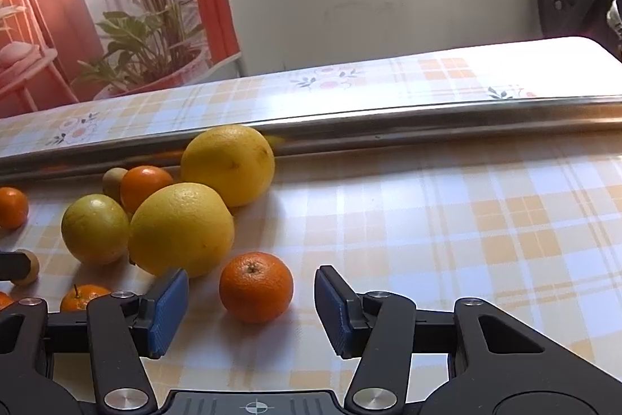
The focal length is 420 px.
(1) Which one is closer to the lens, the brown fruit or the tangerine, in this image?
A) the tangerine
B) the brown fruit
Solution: A) the tangerine
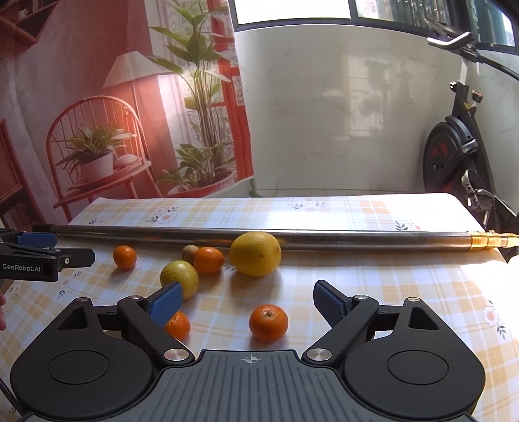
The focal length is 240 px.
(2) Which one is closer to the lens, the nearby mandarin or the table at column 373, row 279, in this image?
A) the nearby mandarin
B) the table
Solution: A) the nearby mandarin
